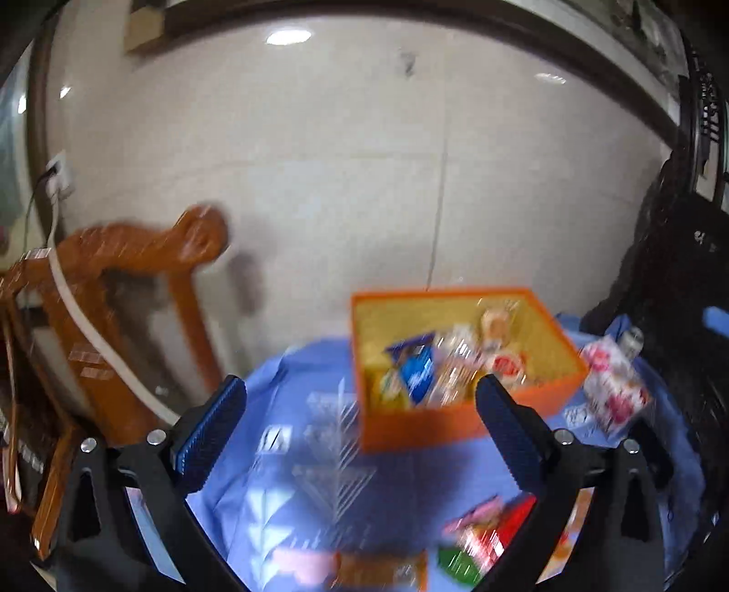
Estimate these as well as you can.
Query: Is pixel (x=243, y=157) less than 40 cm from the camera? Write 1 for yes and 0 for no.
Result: 1
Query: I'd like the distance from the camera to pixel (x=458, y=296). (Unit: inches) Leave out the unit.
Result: 18.0
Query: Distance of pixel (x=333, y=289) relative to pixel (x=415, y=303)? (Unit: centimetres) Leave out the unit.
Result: 13.6
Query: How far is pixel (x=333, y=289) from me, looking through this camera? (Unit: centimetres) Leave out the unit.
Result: 44.0
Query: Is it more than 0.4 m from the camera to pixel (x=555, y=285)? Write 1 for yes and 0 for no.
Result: 1
